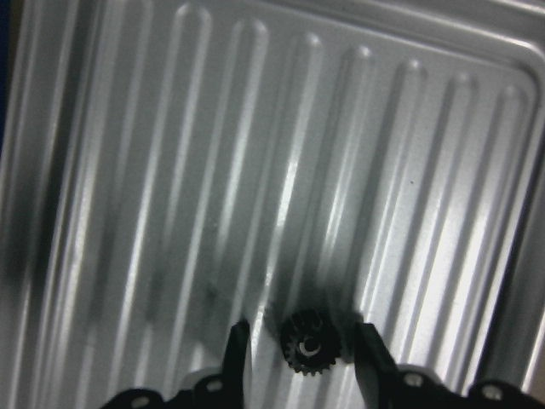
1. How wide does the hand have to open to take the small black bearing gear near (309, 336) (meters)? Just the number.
0.021
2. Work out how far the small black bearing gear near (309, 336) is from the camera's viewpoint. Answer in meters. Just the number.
0.146
